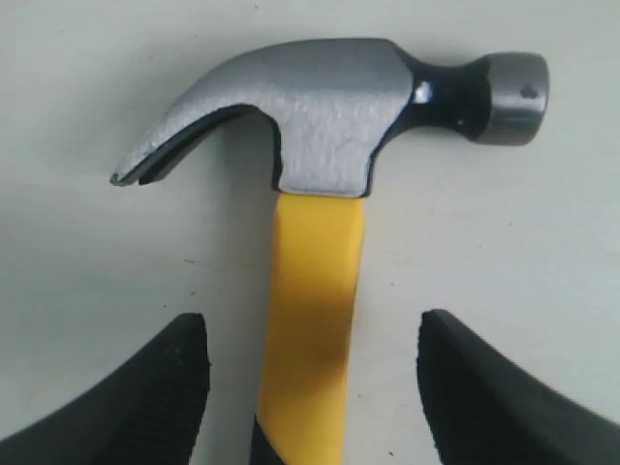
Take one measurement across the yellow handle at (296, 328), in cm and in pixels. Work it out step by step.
Real size: about 2.2 cm
Edges: (267, 326), (351, 334)
Apparent size = sqrt((351 - 267)^2 + (334 - 326)^2) = 84 px
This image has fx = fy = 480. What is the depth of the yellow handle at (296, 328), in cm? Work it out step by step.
Depth = focal length * real size / apparent size = 480 * 2.2 / 84 = 12.6 cm
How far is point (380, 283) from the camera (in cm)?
14.6
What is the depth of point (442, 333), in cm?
10.2
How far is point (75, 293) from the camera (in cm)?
15.6
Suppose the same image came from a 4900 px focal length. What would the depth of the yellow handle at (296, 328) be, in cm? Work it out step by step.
Depth = focal length * real size / apparent size = 4900 * 2.2 / 84 = 128.3 cm
